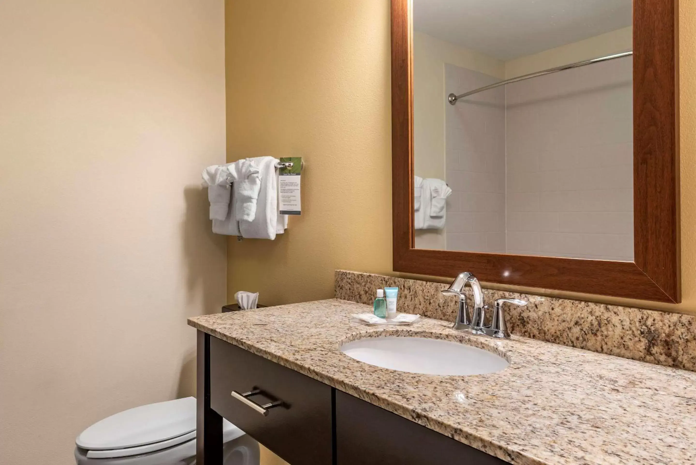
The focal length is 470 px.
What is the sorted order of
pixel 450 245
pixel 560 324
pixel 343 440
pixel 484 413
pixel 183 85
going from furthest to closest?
1. pixel 183 85
2. pixel 450 245
3. pixel 560 324
4. pixel 343 440
5. pixel 484 413

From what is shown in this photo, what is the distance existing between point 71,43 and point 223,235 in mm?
959

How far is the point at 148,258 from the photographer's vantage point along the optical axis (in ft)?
6.54

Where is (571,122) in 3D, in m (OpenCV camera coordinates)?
(0.50, -0.25, 1.06)

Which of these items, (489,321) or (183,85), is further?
(183,85)

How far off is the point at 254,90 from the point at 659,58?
61.0 inches

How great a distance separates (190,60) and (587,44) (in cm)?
169

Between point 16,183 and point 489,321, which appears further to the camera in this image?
point 16,183

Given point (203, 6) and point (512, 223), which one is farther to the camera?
point (203, 6)

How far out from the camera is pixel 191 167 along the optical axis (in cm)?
212

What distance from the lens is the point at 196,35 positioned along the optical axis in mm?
2154

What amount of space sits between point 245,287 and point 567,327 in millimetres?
1458

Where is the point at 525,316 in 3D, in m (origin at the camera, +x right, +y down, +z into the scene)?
(0.41, 0.19, 1.09)

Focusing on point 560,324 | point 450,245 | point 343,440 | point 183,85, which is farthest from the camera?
point 183,85

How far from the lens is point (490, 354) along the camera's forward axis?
1.01 m

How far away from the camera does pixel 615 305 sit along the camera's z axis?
965 millimetres

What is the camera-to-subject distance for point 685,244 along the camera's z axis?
0.89m

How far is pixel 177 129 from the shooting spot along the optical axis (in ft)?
6.81

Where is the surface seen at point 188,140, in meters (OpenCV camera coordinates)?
(-0.71, -0.41, 2.11)

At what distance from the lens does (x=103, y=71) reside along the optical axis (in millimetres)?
1884

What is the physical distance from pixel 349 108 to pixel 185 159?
2.88 ft

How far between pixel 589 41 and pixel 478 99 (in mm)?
285

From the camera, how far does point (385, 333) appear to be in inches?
44.8
